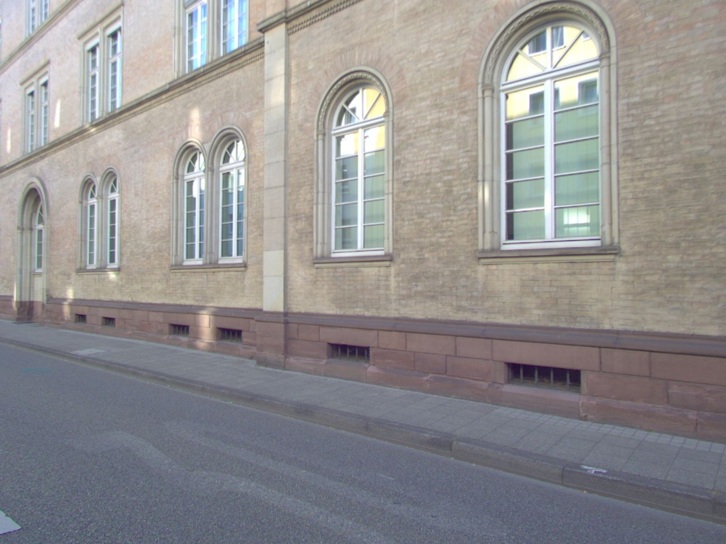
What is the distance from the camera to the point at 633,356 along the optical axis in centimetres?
553

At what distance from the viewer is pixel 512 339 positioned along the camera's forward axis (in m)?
6.28

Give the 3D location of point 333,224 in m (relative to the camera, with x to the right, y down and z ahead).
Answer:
(-0.49, -0.75, 8.40)

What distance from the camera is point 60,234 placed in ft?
52.0

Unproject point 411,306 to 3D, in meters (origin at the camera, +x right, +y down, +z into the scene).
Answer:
(0.65, 0.45, 7.24)

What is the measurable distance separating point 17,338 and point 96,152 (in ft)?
18.1

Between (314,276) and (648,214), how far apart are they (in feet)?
15.3

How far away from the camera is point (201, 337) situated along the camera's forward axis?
35.2 ft

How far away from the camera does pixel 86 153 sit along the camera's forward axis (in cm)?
1466

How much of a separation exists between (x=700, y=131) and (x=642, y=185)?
2.13 feet

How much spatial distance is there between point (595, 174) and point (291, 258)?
4.64 metres

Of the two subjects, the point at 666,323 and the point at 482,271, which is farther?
the point at 482,271

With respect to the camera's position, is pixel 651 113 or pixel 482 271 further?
pixel 482 271

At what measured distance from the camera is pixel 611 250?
564 cm

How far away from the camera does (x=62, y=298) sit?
1563 cm

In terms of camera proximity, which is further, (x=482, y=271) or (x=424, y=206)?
(x=424, y=206)

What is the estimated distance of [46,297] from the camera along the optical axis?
646 inches

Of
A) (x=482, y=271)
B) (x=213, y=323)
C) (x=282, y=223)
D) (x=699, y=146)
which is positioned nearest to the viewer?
(x=699, y=146)

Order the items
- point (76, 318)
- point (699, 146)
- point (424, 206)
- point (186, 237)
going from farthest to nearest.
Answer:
point (76, 318) → point (186, 237) → point (424, 206) → point (699, 146)

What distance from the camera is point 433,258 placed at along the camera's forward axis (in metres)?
7.02

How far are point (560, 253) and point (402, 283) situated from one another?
212 centimetres

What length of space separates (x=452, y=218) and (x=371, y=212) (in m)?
2.02

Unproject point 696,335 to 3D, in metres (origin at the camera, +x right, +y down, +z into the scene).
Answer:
(3.14, 0.59, 5.28)
